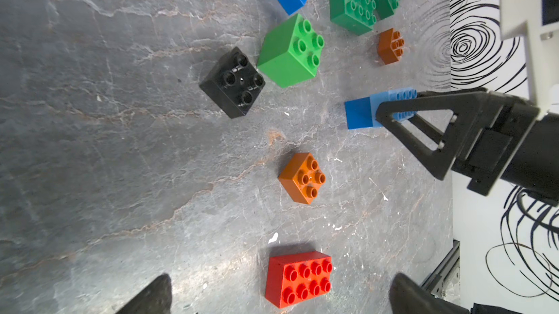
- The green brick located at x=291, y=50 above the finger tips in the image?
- yes
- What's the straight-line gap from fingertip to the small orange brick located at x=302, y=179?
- about 10.2 centimeters
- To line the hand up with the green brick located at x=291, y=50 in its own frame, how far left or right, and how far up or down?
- right: 0.9 centimeters, then up: 7.7 centimeters
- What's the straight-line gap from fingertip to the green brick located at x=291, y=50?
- about 13.7 centimeters
